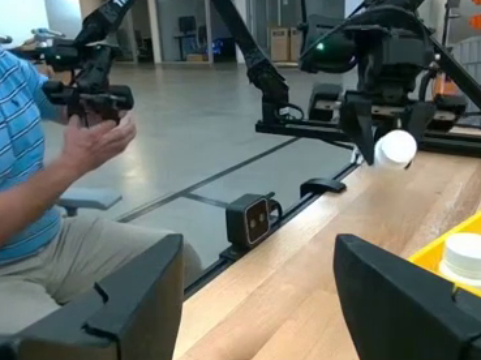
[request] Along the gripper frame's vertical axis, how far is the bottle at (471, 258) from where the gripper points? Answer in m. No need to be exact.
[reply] 0.10m down.
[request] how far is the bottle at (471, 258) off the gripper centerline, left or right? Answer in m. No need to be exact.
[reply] 0.17m to the right.
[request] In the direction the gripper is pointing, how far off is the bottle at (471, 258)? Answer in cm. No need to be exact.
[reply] About 16cm.
